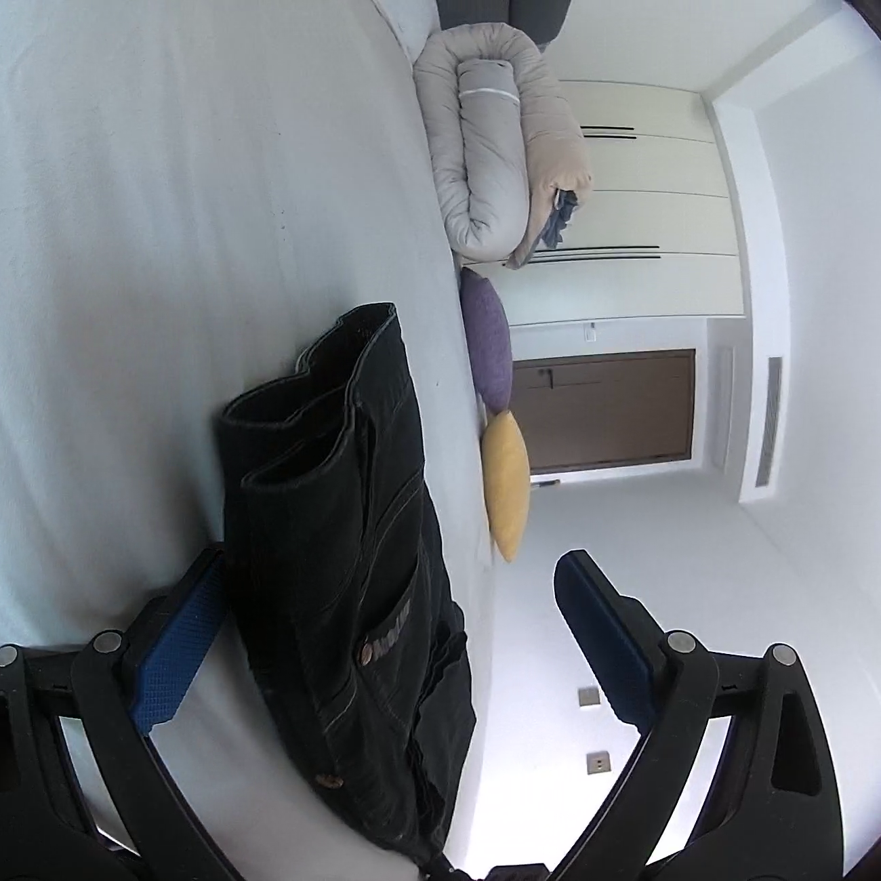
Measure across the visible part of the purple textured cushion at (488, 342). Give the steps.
Real span: about 43.8 cm
Edge pixels: (478, 274), (500, 411)
Apparent span = sqrt((500 - 478)^2 + (411 - 274)^2) = 139 px
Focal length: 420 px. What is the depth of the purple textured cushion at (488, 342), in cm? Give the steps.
Distance = focal length * real span / apparent span = 420 * 43.8 / 139 = 132.3 cm
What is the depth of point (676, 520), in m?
2.80
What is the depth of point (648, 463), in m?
3.43
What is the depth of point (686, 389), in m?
3.10
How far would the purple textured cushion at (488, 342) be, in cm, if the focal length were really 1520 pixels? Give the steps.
Distance = focal length * real span / apparent span = 1520 * 43.8 / 139 = 479.0 cm
